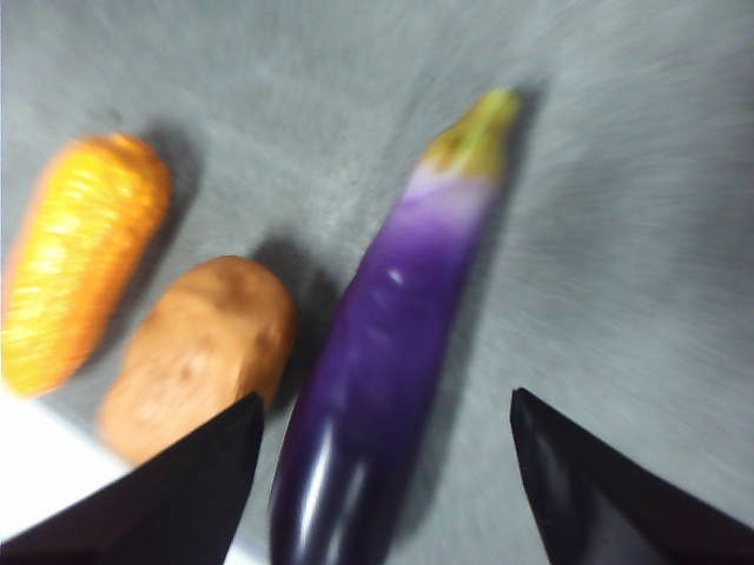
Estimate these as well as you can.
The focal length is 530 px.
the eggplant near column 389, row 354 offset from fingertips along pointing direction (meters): 0.051
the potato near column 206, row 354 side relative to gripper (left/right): left
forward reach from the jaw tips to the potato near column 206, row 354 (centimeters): 6.6
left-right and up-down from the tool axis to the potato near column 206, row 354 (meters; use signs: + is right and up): -0.066, -0.022
